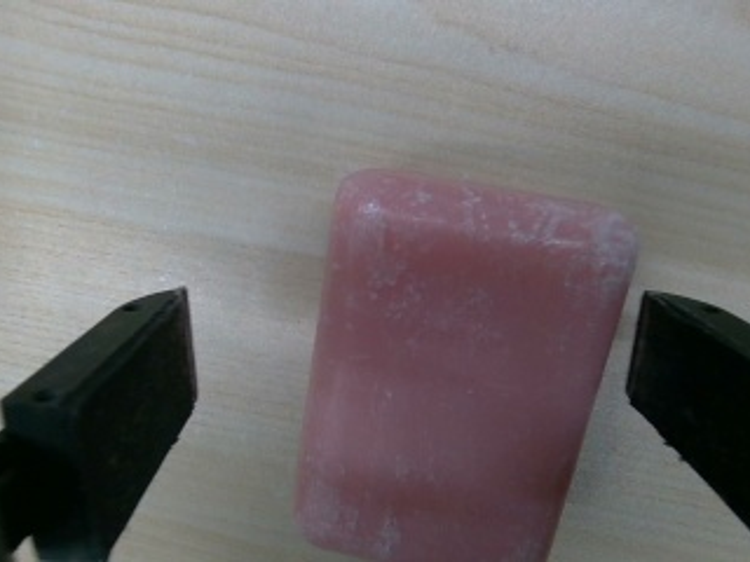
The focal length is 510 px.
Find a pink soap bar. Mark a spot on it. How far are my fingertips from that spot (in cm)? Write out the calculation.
Where the fingertips would meet: at (407, 310), depth ≈ 11.2 cm
Pink soap bar: at (479, 272), depth ≈ 8.6 cm
Forward = object depth - fingertip depth = 8.6 - 11.2 = -2.6 cm
Right of the fingertips ≈ 1.0 cm
Down from the fingertips ≈ -0.8 cm
Total distance = √(forward² + right² + down²) = √((-2.6)² + 1.0² + (-0.8)²) = 2.9 cm
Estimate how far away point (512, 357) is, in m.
0.09
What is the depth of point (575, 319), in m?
0.09
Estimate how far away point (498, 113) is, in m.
0.11
